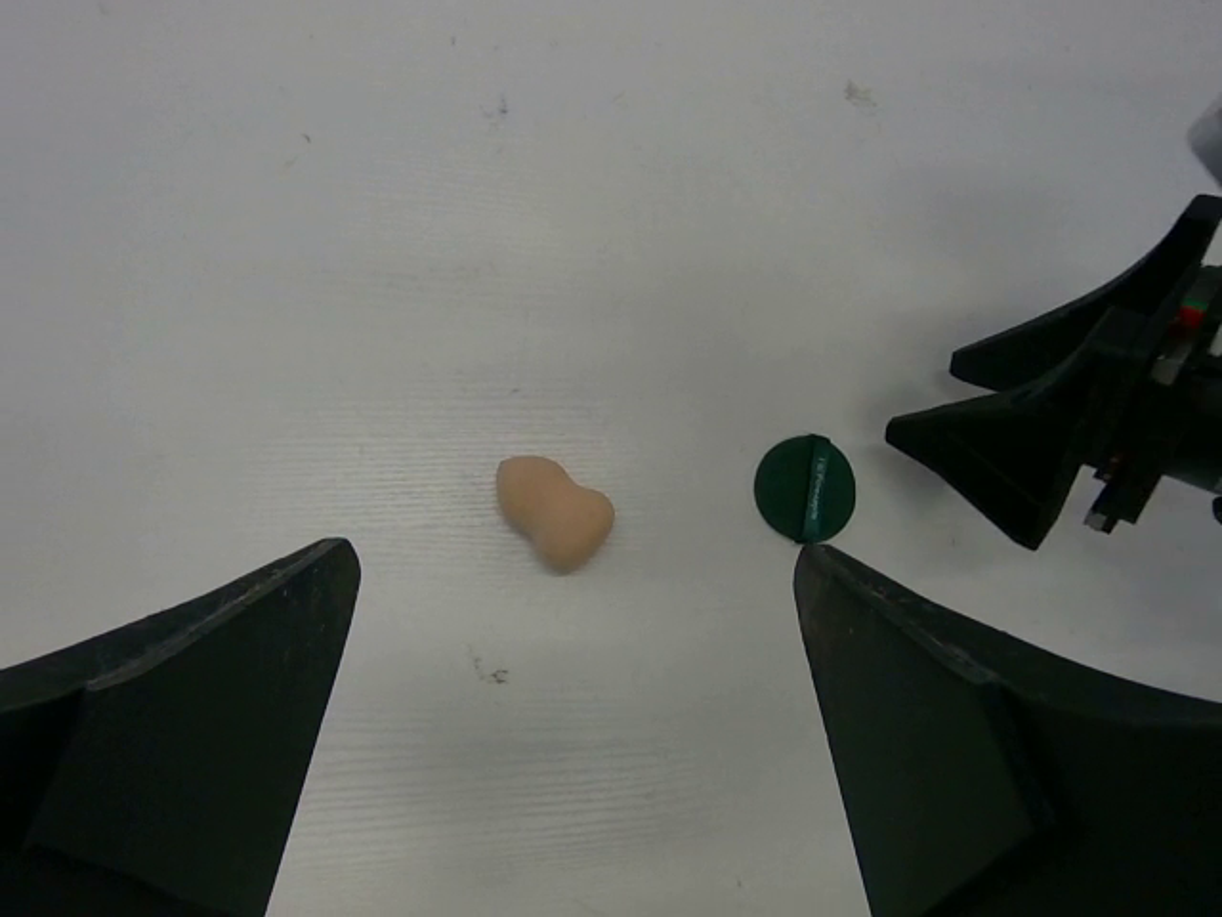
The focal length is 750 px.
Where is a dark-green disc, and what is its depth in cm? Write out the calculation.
Location: (804, 476)
Endpoints: (755, 488), (854, 488)
Size in the image = 854 - 755 = 99 px
Actual size ≈ 4.9 cm
Distance from the camera = focal length * actual size / size in the image = 750 * 4.9 / 99 = 37.1 cm
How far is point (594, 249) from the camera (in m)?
0.366
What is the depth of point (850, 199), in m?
0.391
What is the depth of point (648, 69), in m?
0.386
